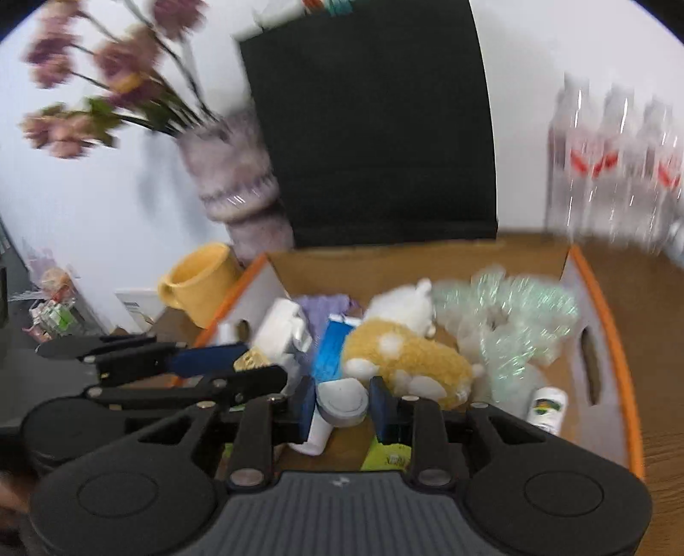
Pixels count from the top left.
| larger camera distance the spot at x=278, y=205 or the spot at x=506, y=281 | spot at x=278, y=205 |
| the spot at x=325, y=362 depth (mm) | 277 |
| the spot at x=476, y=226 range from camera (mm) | 309 |
